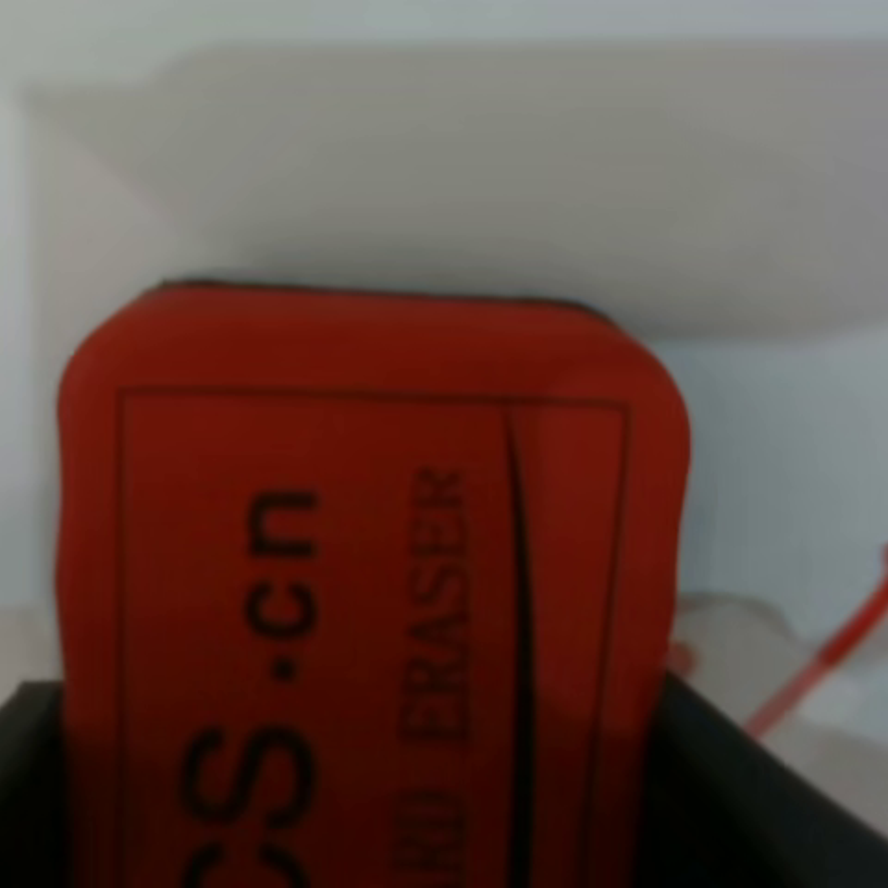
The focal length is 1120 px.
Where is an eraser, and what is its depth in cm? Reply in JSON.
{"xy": [369, 592], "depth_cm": 11.3}
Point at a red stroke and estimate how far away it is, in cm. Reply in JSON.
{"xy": [829, 657], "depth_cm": 15.3}
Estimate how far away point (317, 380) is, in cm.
11.0
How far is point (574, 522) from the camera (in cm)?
11.2
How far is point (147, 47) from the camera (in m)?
0.129
